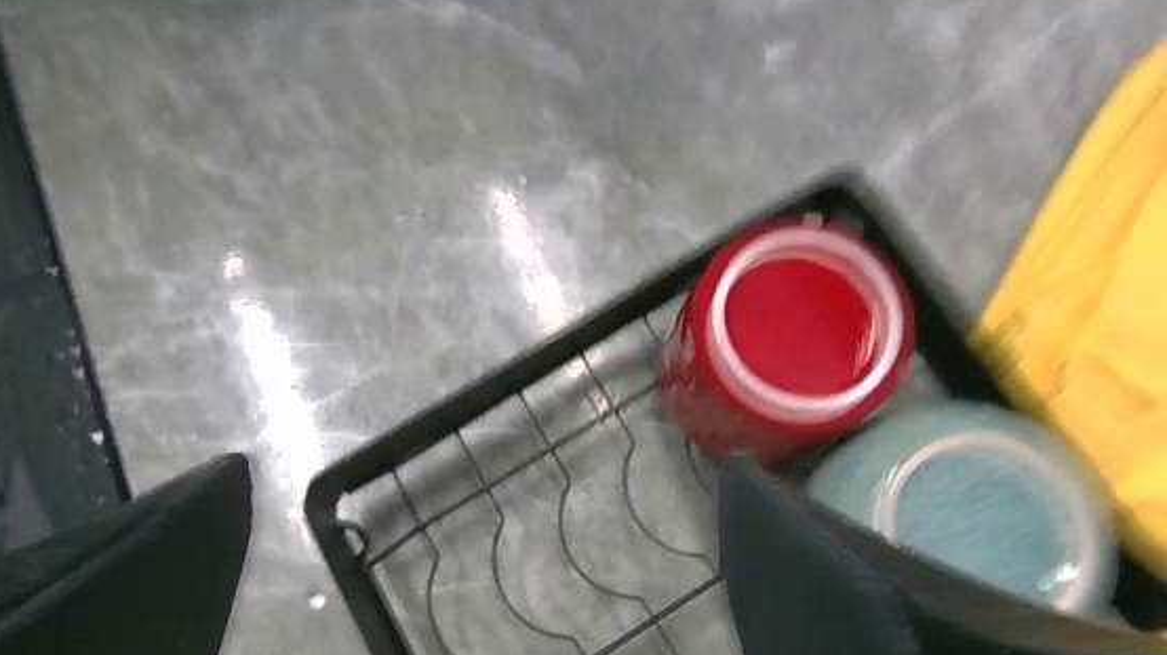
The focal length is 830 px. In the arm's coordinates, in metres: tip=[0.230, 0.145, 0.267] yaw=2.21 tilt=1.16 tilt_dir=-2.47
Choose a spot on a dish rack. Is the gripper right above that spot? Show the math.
Dish rack: at (519, 544)
Spot straight below the gripper: (546, 560)
Error right in the picture ≈ -0.013 m
Error up in the picture ≈ 0.007 m
Picture right, in the arm's axes = (cos(yaw), sin(yaw)) = (cos(2.21), sin(2.21)) = (-0.597, 0.803)
Picture up, in the arm's axes = (-sin(yaw), cos(yaw)) = (-0.803, -0.597)
Move = error right * picture right + error up * picture up = -0.013 * (-0.597, 0.803) + 0.007 * (-0.803, -0.597) = (0.002, -0.015) m
Goal = tip + move = (0.230, 0.145) + (0.002, -0.015) = (0.232, 0.130) m
Distance to move = sqrt(0.002^2 + (-0.015)^2) = 0.015 m
Lined up (within 0.02 m)? 0.015 < 0.02, so yes
